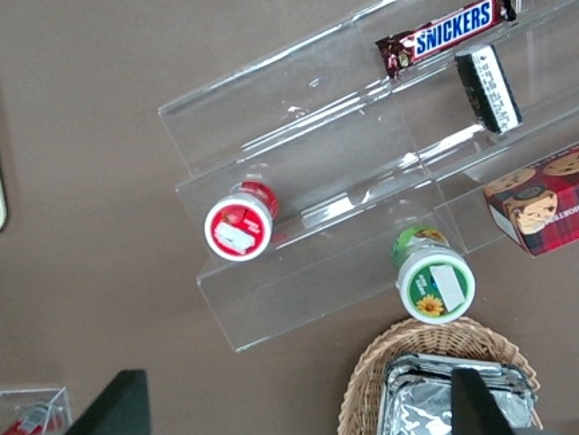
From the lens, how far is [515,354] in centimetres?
57.5

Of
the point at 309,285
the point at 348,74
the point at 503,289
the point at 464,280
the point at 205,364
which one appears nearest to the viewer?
the point at 464,280

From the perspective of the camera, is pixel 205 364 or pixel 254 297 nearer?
pixel 254 297

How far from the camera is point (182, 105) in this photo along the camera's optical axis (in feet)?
1.865

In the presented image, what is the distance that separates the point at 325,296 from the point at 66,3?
396 mm

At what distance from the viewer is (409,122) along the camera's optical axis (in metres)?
0.559

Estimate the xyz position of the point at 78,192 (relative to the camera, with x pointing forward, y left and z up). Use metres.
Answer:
(0.613, 0.232, 0.029)

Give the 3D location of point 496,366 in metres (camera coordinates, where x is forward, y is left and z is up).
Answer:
(0.562, -0.223, -0.160)

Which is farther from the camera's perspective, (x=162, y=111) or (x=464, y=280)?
(x=162, y=111)

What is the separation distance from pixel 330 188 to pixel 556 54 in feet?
0.902

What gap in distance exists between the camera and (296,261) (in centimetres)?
51.3

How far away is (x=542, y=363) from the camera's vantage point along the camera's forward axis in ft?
2.026

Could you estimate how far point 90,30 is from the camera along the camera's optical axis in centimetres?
56.2

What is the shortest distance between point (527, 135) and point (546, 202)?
0.688ft

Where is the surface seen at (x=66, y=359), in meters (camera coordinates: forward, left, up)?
(0.675, 0.264, -0.168)

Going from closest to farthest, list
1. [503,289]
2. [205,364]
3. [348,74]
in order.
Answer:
[348,74] → [503,289] → [205,364]

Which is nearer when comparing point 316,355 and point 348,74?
point 348,74

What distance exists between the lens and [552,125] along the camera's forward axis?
53.3cm

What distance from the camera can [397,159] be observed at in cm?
56.5

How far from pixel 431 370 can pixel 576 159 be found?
28.1 cm

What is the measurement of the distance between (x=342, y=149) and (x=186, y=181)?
173mm

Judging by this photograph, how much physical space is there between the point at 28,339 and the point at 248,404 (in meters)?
0.271

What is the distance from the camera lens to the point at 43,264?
642mm
